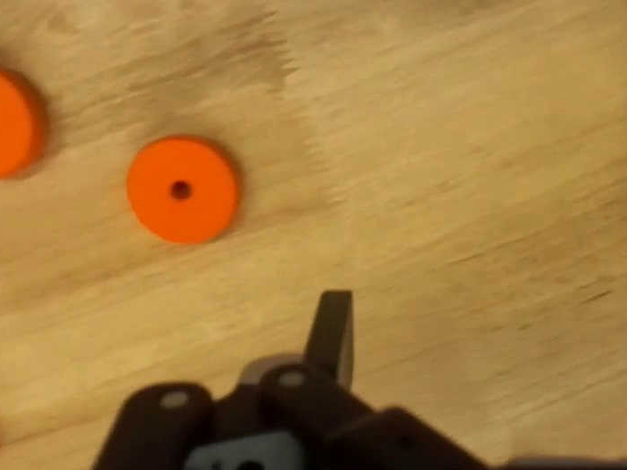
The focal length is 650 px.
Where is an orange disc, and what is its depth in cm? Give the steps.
Pixel: (181, 174)
Endpoints: (127, 189), (238, 189)
Size in pixels = 238 − 127 = 111 px
Actual size ≈ 3.7 cm
Depth = focal length × actual size / size in pixels = 650 × 3.7 / 111 = 21.7 cm
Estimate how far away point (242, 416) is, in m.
0.112
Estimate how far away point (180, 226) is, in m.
0.223
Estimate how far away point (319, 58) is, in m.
0.225
